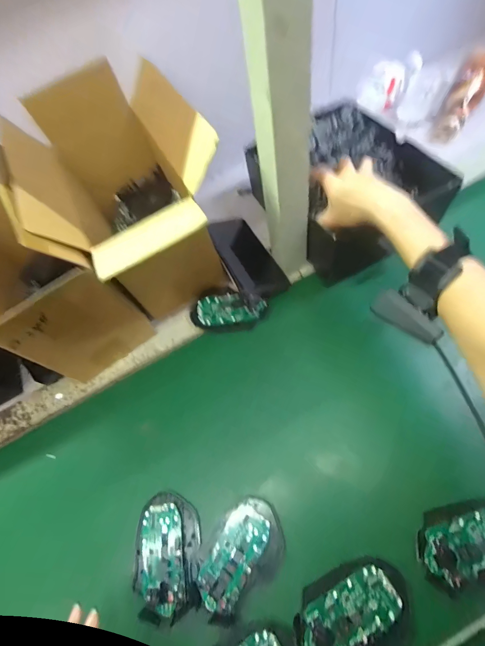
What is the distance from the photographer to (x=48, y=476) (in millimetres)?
469

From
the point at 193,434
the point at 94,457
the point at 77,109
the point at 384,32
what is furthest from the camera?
the point at 384,32

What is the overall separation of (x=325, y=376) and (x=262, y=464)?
184 mm

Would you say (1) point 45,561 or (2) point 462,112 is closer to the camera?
(1) point 45,561

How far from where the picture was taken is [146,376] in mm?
533

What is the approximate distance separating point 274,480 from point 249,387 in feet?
0.515

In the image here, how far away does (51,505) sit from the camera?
468 mm

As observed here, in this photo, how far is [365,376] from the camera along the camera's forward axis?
0.485 metres

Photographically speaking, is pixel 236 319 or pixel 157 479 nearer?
pixel 236 319

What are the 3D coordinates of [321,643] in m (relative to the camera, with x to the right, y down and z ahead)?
(0.076, 0.306, 0.301)

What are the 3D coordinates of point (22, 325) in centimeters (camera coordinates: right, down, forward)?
(-23.3, 0.3, 33.4)

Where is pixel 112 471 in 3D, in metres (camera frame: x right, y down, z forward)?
(-0.209, 0.240, 0.508)

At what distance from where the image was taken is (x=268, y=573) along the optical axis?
1.130 feet

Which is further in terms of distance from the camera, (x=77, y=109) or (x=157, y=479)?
(x=157, y=479)

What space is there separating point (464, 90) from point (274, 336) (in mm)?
532

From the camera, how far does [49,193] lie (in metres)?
0.351

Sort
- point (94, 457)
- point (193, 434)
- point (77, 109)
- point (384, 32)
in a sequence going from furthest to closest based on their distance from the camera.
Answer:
point (384, 32), point (193, 434), point (94, 457), point (77, 109)

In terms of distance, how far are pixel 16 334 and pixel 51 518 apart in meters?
0.308

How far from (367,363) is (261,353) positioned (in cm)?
17.8

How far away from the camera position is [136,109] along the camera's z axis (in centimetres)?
44.0

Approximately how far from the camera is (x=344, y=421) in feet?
1.620

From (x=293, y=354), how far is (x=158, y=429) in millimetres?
266

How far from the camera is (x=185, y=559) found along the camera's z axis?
0.354 m
